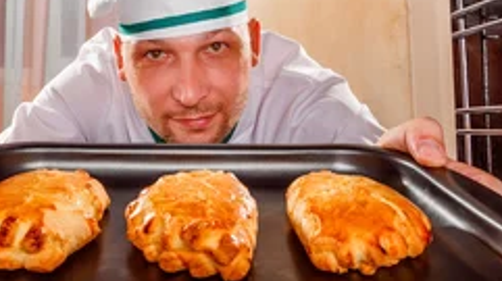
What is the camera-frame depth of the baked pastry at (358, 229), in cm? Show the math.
Edges: (289, 222), (430, 223)
Actual size across the view ≈ 9.2 cm
Size in the image = √((430 − 289)² + (223 − 222)²) = 141 px
Focal length ≈ 530 px
Depth = focal length × actual size / size in the image = 530 × 9.2 / 141 = 34.6 cm
